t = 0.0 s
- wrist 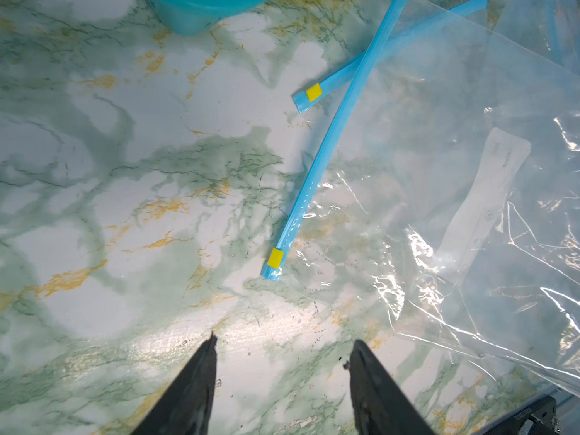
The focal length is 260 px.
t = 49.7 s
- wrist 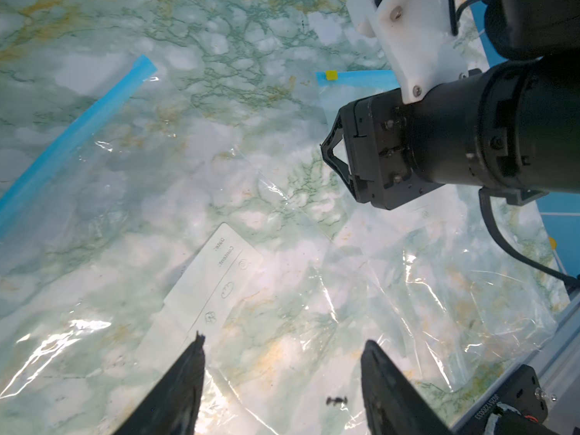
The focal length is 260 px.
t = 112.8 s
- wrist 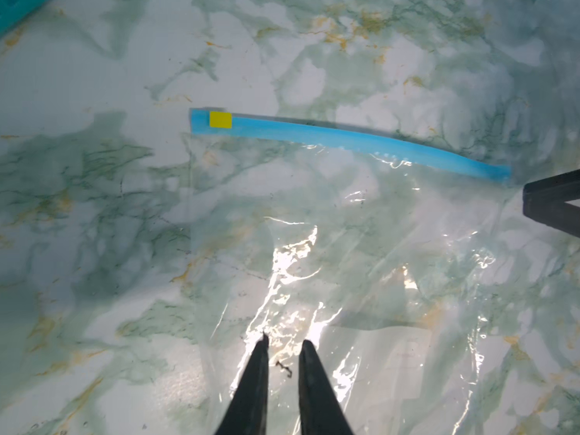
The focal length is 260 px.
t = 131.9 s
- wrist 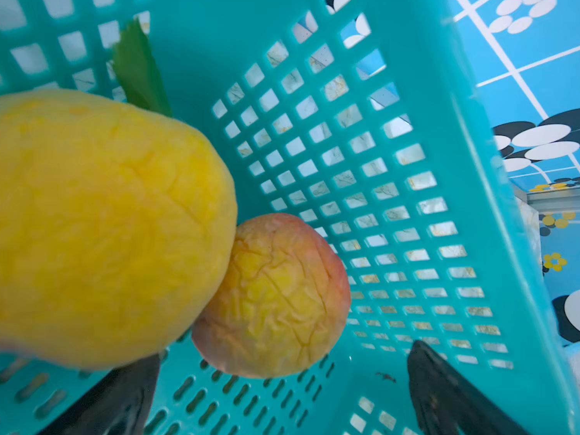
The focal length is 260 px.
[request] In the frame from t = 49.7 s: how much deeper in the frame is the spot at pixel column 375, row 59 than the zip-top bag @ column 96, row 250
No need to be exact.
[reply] Roughly 0.14 meters farther from the camera.
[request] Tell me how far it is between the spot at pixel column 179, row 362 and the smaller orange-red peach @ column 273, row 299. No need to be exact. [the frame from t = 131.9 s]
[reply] About 0.07 meters apart.
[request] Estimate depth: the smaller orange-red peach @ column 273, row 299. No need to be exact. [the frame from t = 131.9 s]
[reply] 0.09 meters, roughly.
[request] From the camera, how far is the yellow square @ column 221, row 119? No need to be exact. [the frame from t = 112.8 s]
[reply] Somewhere near 0.17 meters.
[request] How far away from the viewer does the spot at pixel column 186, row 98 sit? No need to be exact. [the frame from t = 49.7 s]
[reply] Looks like 0.24 meters.
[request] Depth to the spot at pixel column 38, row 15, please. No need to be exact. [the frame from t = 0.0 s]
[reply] It's about 0.14 meters away.
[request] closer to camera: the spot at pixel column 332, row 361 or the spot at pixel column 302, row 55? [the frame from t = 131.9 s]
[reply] Should be the spot at pixel column 302, row 55.
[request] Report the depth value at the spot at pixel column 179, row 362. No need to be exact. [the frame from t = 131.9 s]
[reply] 0.13 meters or so.
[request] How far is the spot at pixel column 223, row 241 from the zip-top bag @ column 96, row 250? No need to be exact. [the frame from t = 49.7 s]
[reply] 0.10 meters or so.
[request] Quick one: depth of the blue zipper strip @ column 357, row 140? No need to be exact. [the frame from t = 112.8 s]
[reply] I'd say 0.21 meters.
